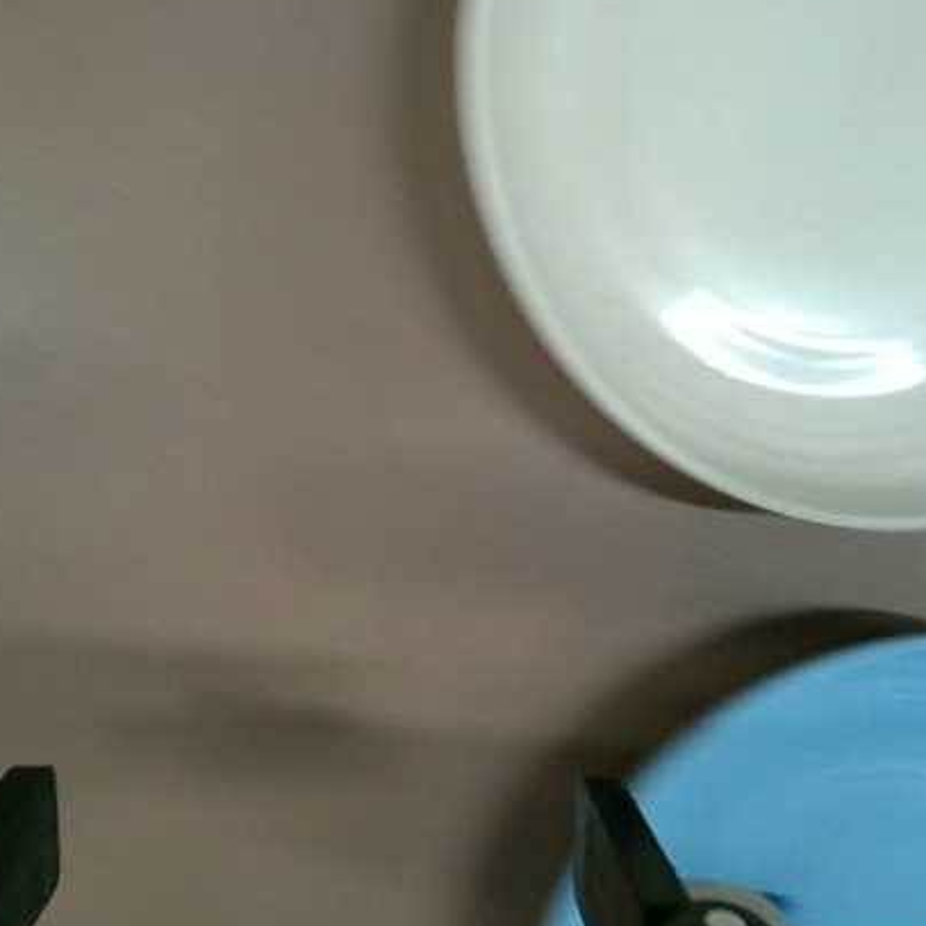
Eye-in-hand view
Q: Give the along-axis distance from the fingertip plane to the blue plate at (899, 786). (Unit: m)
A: 0.061
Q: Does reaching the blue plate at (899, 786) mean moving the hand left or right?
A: right
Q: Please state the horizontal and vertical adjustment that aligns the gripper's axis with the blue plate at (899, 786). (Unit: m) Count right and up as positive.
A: [0.146, -0.022]
